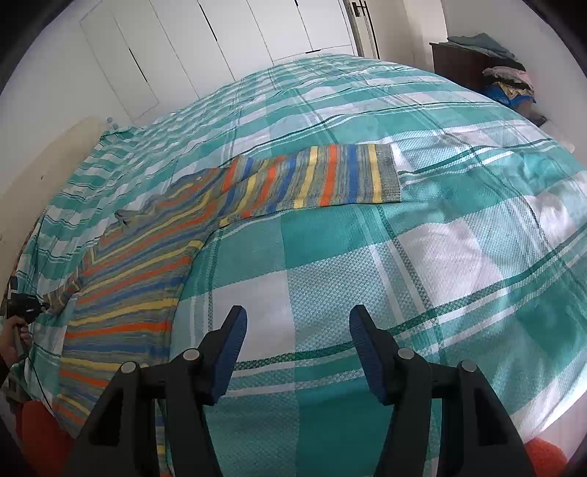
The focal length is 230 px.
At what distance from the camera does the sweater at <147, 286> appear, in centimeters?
23.6 centimeters
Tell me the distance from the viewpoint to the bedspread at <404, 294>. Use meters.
0.145 meters
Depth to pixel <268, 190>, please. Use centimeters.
26.9 centimeters
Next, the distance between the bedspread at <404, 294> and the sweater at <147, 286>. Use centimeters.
27.9 centimeters
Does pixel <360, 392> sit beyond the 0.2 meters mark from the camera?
no
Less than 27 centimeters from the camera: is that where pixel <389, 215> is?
yes
